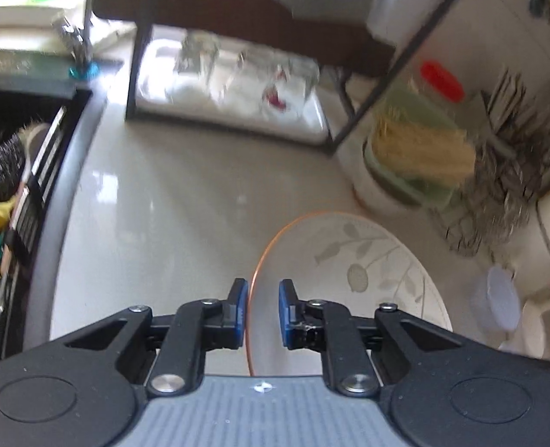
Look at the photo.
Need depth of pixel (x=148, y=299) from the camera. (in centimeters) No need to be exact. 27 cm.
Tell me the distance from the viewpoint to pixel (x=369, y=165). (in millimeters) 380 mm.
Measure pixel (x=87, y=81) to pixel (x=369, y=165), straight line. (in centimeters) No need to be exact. 39 cm.
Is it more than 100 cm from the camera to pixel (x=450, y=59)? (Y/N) N.
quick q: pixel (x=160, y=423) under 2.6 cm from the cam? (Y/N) N.
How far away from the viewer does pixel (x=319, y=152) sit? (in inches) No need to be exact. 18 in.
